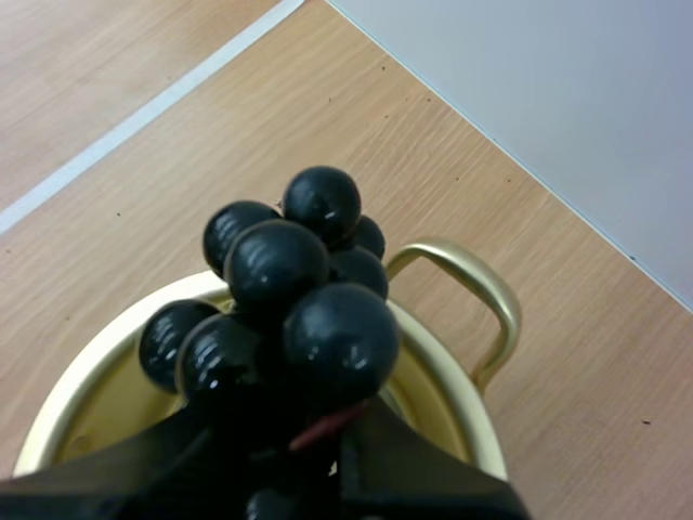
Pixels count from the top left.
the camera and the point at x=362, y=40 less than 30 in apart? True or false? True
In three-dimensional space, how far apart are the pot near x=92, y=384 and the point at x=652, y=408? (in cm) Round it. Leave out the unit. 25
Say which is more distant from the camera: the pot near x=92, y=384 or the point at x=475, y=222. point at x=475, y=222
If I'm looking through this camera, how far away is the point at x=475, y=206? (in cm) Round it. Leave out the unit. 24
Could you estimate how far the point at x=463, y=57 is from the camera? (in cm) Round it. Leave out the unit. 23
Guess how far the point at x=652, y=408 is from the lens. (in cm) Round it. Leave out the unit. 20
